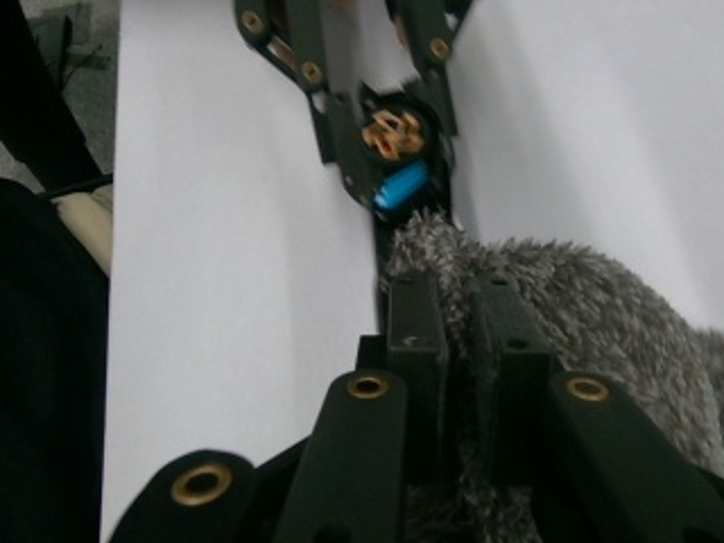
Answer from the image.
> How much distance lies between the grey fuzzy cloth @ [598, 329] and the point at [44, 521], point to point? Answer in inches.
Approximately 10.5 in
> Which is the far one, the point at [247, 306] or the grey fuzzy cloth @ [598, 329]?
The point at [247, 306]
> Judging by depth only, is the point at [78, 333] nearer to the viewer than the point at [44, 521]?
No
> Between the point at [247, 306] and the point at [600, 412], how far is it? Answer in inches.
Approximately 6.2 in
> Is the gap between the camera and the point at [630, 356] smaller than 5 in?
Yes
> How far from the camera would you say the point at [600, 412] is? Answer in inches.
Approximately 2.4 in
> Which is farther out, the point at [602, 333] or the point at [204, 111]?
The point at [204, 111]
